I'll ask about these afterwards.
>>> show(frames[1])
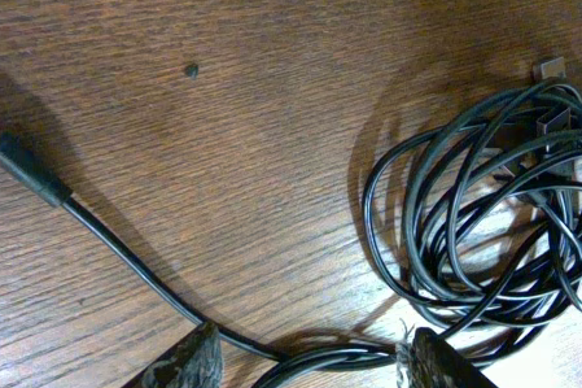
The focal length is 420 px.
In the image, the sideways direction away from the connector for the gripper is right.
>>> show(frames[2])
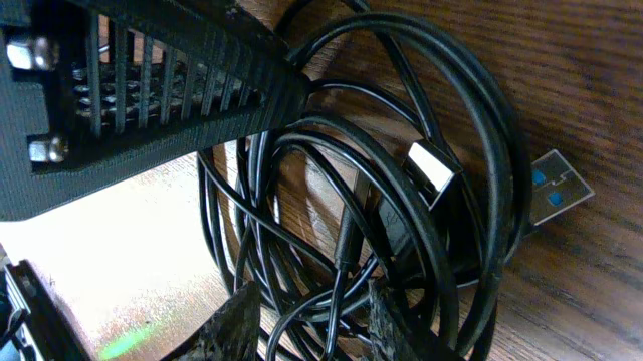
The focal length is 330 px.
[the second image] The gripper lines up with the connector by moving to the right.
